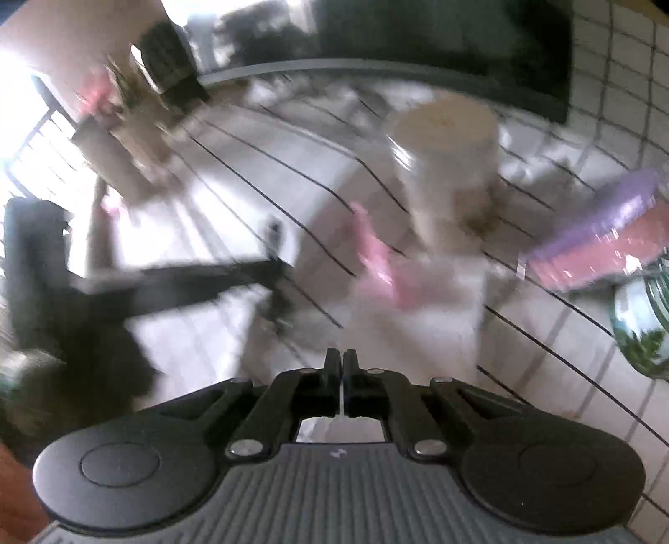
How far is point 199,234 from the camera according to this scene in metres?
0.364

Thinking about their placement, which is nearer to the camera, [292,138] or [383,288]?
[383,288]

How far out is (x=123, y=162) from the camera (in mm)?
477

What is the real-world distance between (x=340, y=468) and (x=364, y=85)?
434 mm

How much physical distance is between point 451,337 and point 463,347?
0.011 m

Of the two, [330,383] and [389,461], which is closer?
[389,461]

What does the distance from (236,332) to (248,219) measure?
0.116m

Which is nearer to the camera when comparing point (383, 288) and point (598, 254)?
point (598, 254)

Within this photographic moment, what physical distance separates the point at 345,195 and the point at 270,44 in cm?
28.0

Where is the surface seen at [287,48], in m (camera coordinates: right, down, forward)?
(-0.066, -0.303, 0.314)

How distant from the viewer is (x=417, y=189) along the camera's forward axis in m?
0.185

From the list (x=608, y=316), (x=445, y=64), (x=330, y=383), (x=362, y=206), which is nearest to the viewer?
(x=330, y=383)

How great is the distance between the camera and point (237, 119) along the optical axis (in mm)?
413

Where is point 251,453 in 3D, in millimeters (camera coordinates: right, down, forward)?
(-17, 33, 54)

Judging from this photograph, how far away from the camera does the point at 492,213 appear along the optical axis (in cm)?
19.3

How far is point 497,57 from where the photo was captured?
154mm

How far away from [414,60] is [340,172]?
12.2 centimetres

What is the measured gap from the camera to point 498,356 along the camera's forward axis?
0.184 meters

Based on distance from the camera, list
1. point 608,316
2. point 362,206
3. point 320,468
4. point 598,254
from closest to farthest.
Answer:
point 320,468 → point 598,254 → point 608,316 → point 362,206

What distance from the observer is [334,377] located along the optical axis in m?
0.098

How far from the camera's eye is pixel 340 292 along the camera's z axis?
0.822 ft

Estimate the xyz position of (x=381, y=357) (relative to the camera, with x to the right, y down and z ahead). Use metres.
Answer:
(0.029, 0.050, 0.213)

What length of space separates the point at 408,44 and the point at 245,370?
301 millimetres
